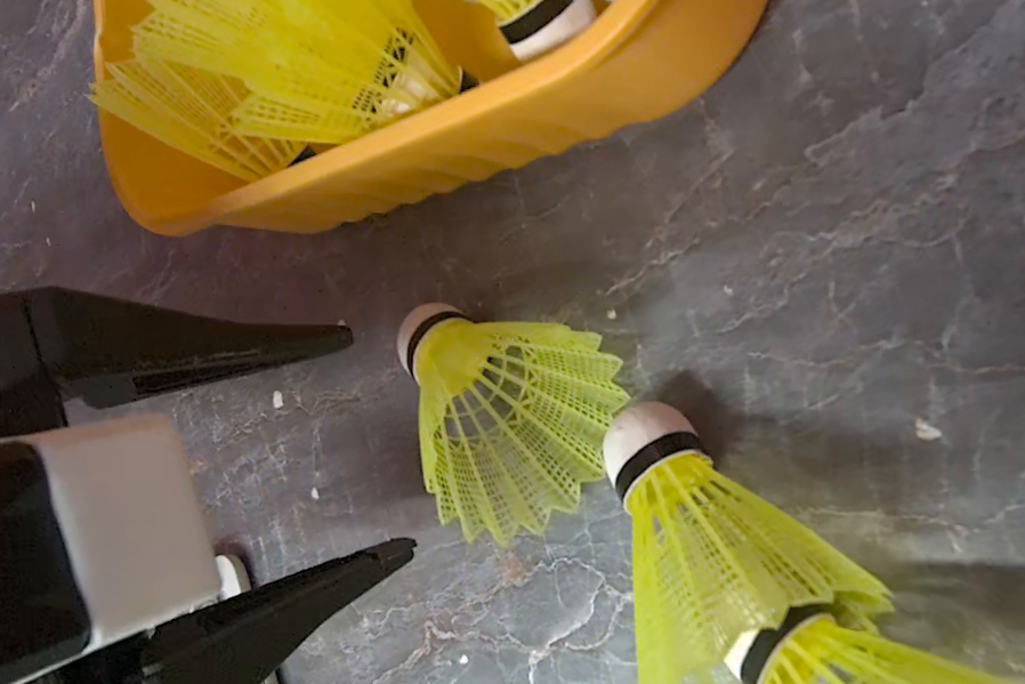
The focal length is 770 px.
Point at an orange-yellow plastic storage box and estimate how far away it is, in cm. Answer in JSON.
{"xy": [643, 61], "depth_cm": 17.9}
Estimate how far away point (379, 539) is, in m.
0.298
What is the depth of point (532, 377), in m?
0.241
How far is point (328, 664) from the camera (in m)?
0.315
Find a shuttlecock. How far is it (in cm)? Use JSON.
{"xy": [522, 394], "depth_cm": 24.0}
